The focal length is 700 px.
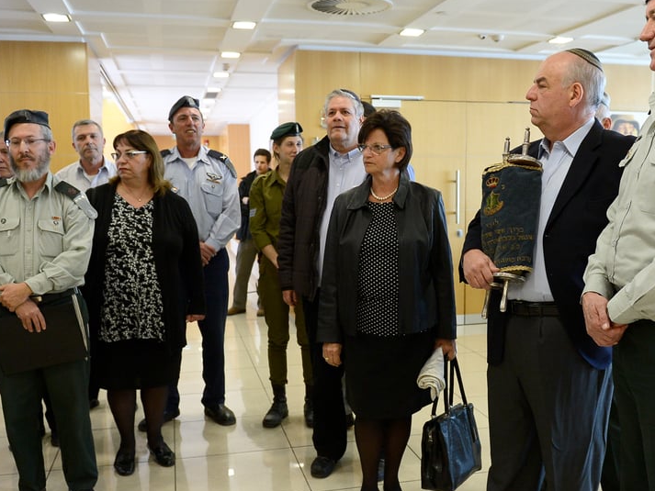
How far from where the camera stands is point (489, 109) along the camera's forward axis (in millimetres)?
8153

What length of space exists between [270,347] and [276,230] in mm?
793

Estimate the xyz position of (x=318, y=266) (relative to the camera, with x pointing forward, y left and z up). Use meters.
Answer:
(3.49, 0.04, -0.11)

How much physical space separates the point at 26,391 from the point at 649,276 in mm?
2586

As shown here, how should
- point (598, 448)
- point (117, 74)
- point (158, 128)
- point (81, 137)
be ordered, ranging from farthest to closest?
1. point (158, 128)
2. point (117, 74)
3. point (81, 137)
4. point (598, 448)

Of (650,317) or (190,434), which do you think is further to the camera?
(190,434)

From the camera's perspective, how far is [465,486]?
326cm

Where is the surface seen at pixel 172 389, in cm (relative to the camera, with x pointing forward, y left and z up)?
(438, 96, -90)

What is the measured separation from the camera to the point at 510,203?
7.51ft

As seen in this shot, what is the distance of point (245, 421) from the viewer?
4.34 metres

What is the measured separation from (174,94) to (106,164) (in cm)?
830

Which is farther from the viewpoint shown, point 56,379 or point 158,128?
point 158,128

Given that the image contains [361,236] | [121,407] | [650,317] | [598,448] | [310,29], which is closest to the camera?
[650,317]

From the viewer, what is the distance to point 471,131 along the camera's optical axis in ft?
26.6

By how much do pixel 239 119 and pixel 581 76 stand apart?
15.7 meters

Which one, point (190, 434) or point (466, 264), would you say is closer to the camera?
point (466, 264)

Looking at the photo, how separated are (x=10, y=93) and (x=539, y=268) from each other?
22.1 feet

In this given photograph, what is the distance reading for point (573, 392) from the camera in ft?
7.44

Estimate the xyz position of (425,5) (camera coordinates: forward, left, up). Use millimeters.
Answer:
(6049, -855, 2072)

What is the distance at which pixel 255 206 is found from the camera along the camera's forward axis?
468cm

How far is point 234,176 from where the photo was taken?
15.0ft

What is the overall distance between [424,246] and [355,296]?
0.35 m

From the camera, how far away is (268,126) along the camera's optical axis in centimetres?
1418
